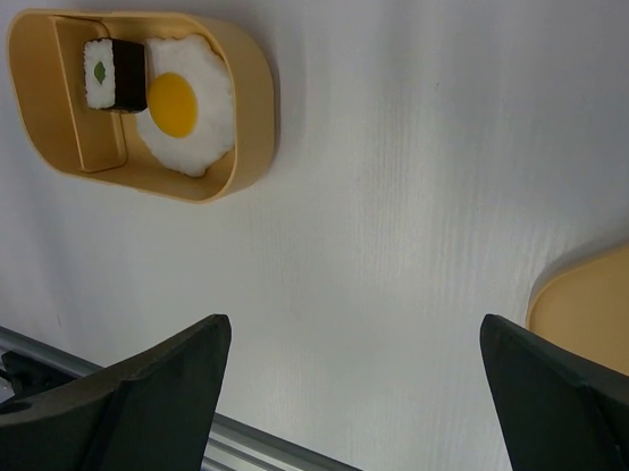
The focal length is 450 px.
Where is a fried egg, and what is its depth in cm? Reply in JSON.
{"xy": [186, 126], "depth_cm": 28.5}
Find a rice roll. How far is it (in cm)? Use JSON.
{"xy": [112, 60], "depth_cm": 26.4}
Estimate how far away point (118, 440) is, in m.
0.081
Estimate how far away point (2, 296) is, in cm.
50.3
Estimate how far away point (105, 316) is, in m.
0.427
